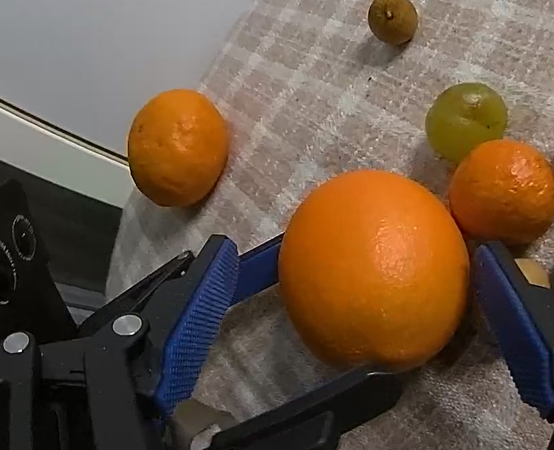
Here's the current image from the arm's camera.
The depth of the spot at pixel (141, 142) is 0.235 metres.
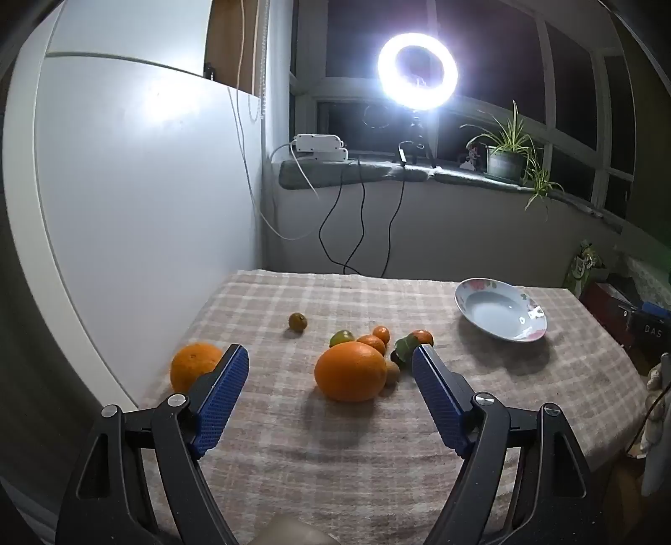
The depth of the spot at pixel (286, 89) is 0.759 metres.
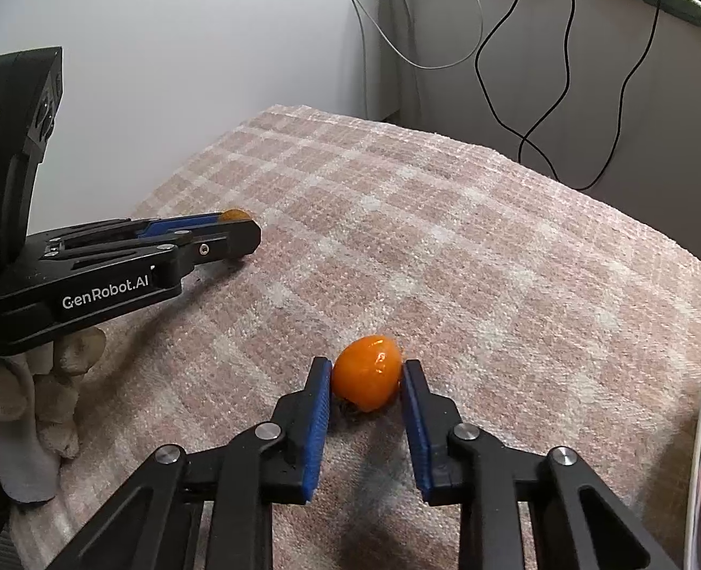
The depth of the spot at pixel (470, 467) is 0.066 metres.
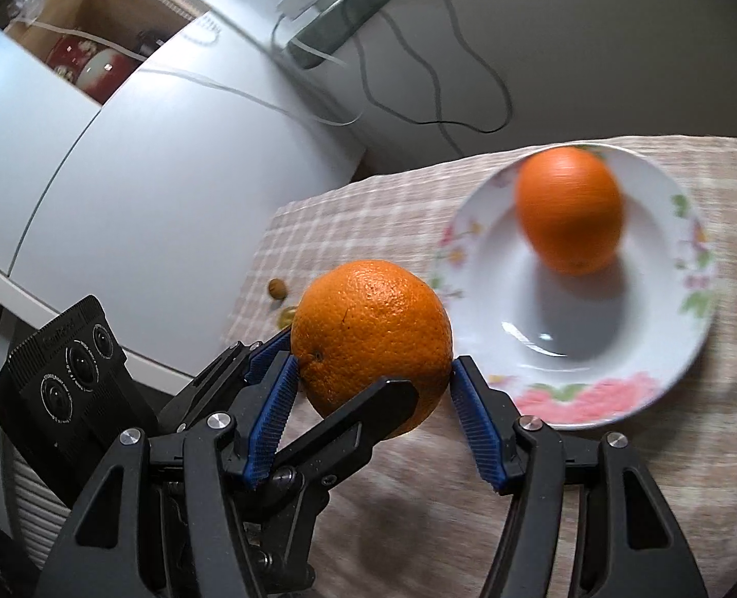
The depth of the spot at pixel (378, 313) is 0.106 metres.
